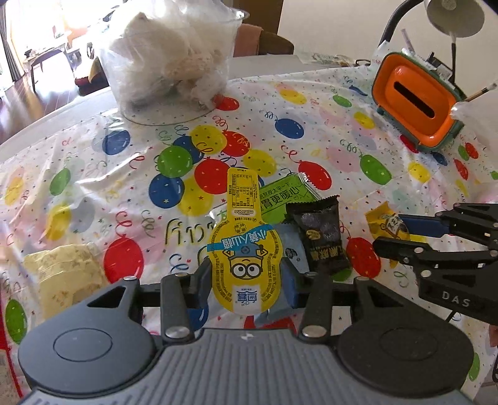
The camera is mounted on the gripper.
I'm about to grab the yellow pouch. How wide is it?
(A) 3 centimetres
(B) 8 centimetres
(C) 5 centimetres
(C) 5 centimetres
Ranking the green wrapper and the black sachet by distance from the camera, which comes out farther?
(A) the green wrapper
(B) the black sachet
(A) the green wrapper
